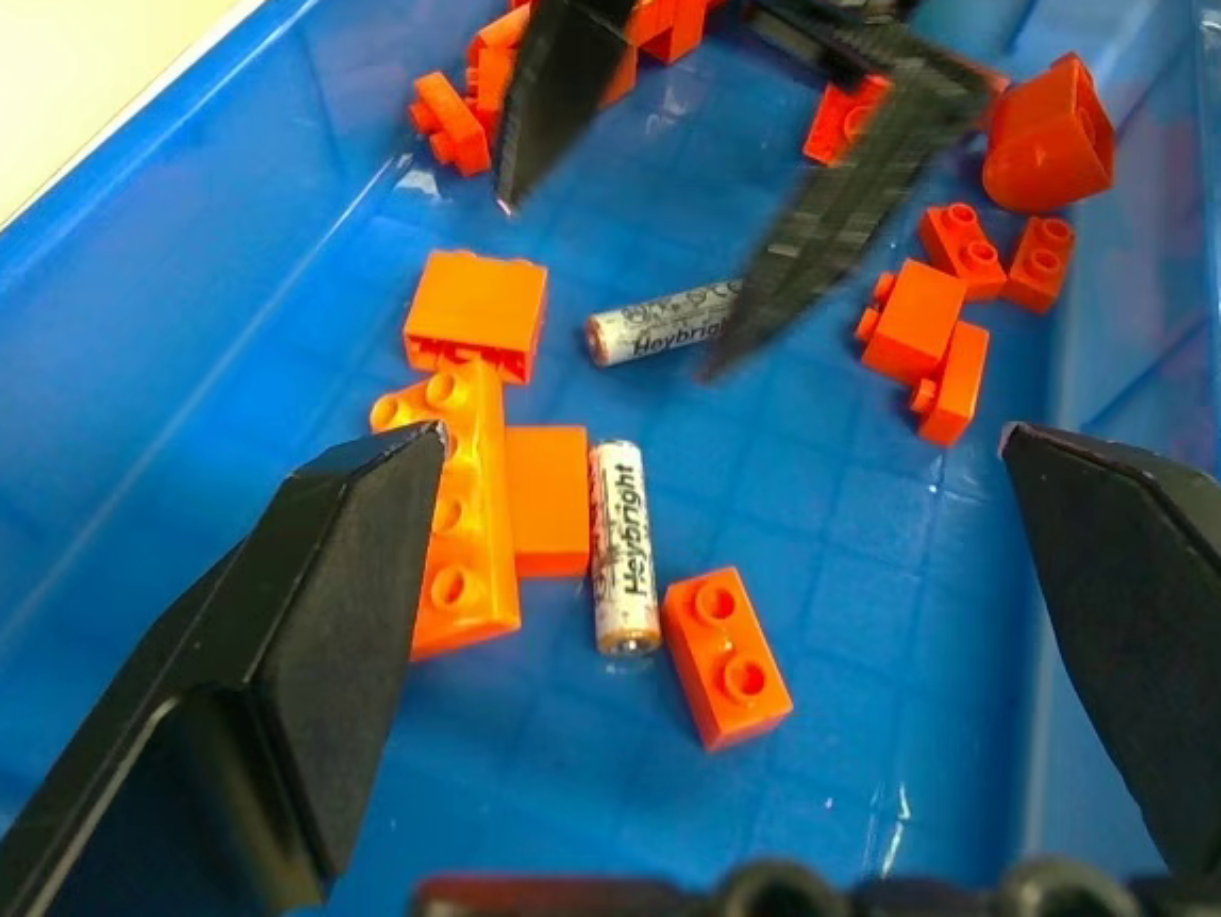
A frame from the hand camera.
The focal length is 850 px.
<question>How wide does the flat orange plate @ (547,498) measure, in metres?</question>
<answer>0.015 m</answer>
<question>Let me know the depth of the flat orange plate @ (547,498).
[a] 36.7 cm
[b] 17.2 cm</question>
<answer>[b] 17.2 cm</answer>
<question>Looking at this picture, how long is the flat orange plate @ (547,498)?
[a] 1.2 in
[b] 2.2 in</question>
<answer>[a] 1.2 in</answer>
